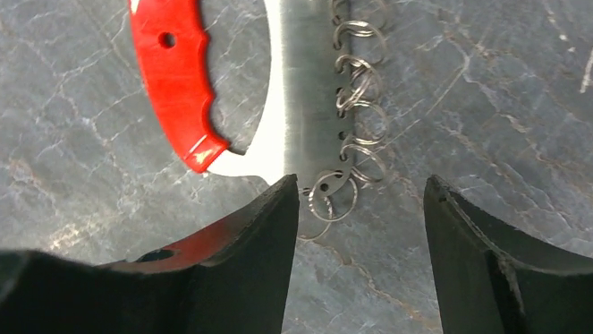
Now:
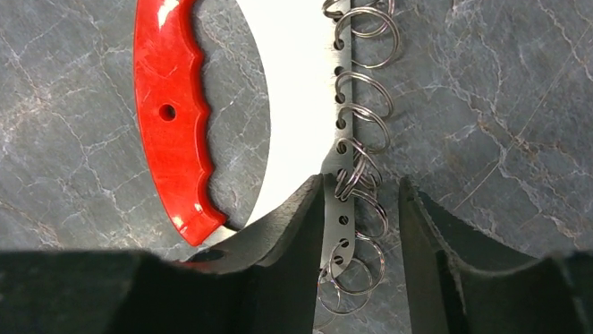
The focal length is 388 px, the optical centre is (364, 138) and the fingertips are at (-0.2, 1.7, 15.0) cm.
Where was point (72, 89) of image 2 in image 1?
[39, 12]
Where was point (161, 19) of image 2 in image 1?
out of view
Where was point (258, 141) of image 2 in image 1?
[243, 60]
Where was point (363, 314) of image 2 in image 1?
[349, 219]
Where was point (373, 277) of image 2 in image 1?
[357, 183]
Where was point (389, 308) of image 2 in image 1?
[372, 210]
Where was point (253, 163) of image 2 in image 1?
[238, 81]
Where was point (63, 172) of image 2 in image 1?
[34, 102]
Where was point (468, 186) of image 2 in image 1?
[437, 92]
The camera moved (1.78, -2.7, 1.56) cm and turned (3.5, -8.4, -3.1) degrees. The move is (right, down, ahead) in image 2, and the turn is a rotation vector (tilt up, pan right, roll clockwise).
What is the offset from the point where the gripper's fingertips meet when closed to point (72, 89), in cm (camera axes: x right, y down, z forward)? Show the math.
Match in image 1: (39, 12)
Lens distortion: small
Without the rotation = (39, 12) rotated by (-3.5, 8.4, 3.1) degrees = (136, 35)
Parallax in x = 136 - 72 = 64 px
Pixels from centre = 136 - 364 = -228 px
Depth = (focal length * move right - pixels from centre * move ahead) / parallax = (388 * 1.78 - (-228) * 1.56) / 64 = (690.64 - (-355.68)) / 64 = 1046.32 / 64 = 16.3 cm
Right of the camera ≈ -12.4 cm
Down from the camera ≈ -2.1 cm
Offset = (right, down, depth) - fingertips = (-12.4, -2.1, 16.3) - (-0.2, 1.7, 15.0) = (-12.2, -3.8, 1.3) cm
Between the fingers? no
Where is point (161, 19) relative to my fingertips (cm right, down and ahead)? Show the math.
Match in image 1: out of view, so can't triangulate
Depth ≈ 14.6 cm
Right of the camera = (x - centre x) * depth / focal length = (161 - 364) * 14.6 / 388 = -7.6 cm
Down from the camera = (y - centre y) * depth / focal length = (19 - 138) * 14.6 / 388 = -4.5 cm
Offset = (right, down, depth) - fingertips = (-7.6, -4.5, 14.6) - (-0.2, 1.7, 15.0) = (-7.4, -6.2, -0.4) cm
Between the fingers? no
